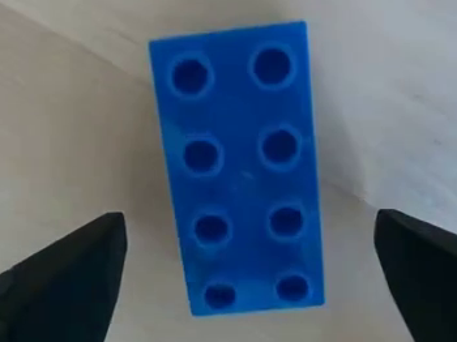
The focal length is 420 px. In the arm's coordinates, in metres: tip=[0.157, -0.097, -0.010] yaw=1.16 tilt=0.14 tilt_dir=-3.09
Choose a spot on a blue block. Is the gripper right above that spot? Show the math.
Blue block: at (239, 169)
Going straight down, the gripper lands at: (255, 229)
Gap right in the picture: about -0.004 m
Gap up in the picture: about 0.021 m
Picture right, in the arm's axes = (cos(yaw), sin(yaw)) = (cos(1.16), sin(1.16)) = (0.399, 0.917)
Picture up, in the arm's axes = (-sin(yaw), cos(yaw)) = (-0.917, 0.399)
Move = gap right * picture right + gap up * picture up = -0.004 * (0.399, 0.917) + 0.021 * (-0.917, 0.399) = (-0.021, 0.005) m
Target = tip + move = (0.157, -0.097) + (-0.021, 0.005) = (0.136, -0.092) m
Distance to move = sqrt((-0.021)^2 + 0.005^2) = 0.022 m
Lined up (within 0.02 m)? 0.022 >= 0.02, so no
